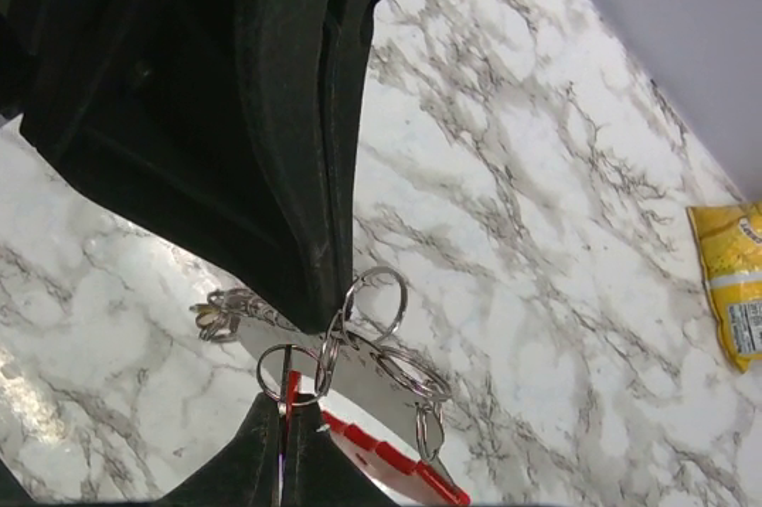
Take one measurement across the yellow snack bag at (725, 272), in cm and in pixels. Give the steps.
Real size ≈ 13.9 cm
Endpoints: (725, 207), (725, 349)
Size in the image = 349 − 207 = 142 px
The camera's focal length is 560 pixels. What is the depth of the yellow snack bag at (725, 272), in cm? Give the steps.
Depth = focal length × real size / size in the image = 560 × 13.9 / 142 = 54.8 cm
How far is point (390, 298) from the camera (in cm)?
49.7
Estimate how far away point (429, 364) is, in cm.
49.6
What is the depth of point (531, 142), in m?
0.539
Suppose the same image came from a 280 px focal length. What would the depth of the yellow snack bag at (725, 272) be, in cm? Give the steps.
Depth = focal length × real size / size in the image = 280 × 13.9 / 142 = 27.4 cm
